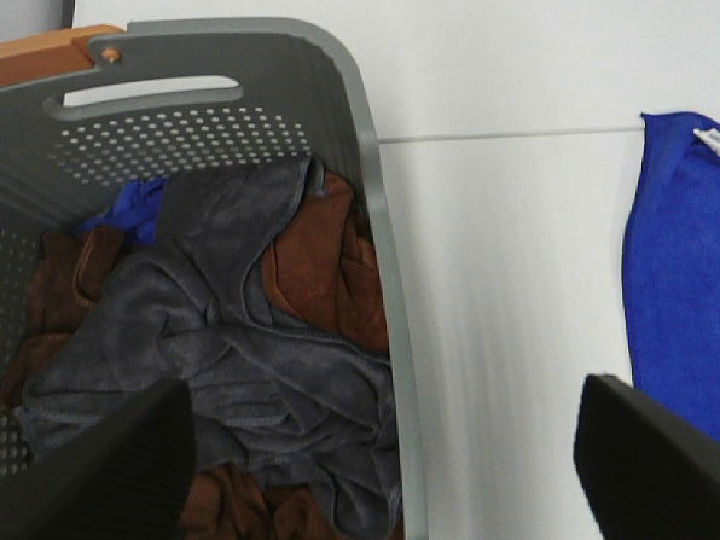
What's the range from the camera to the brown cloth @ <332, 272>?
(A) 40.8 cm
(B) 21.2 cm
(A)

What's the range from the camera to the grey cloth @ <231, 364>?
(A) 105.6 cm
(B) 65.2 cm
(C) 40.3 cm
(D) 171.0 cm
(C)

Is the brown cloth @ <332, 272> within 5 cm of the gripper's line of approach?
(A) No
(B) Yes
(A)

Quick one: lateral offset from the jaws to the grey cloth @ <231, 364>?
(A) 9.9 cm to the left
(B) 9.9 cm to the right
(A)

